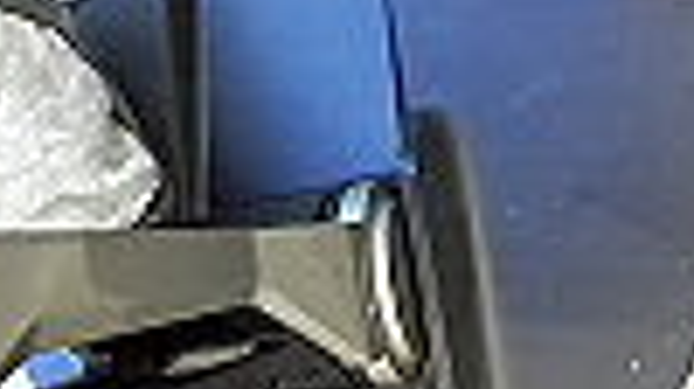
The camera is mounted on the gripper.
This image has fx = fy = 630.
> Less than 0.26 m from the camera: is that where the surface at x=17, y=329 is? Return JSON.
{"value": true}
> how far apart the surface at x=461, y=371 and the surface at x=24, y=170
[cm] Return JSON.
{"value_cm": 26.6}
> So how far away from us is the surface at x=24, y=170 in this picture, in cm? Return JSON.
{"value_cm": 33.5}
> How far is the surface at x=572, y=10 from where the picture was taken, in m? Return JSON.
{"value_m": 0.392}
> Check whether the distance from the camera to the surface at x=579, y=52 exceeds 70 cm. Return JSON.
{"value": false}
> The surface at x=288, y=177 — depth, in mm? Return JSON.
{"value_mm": 480}
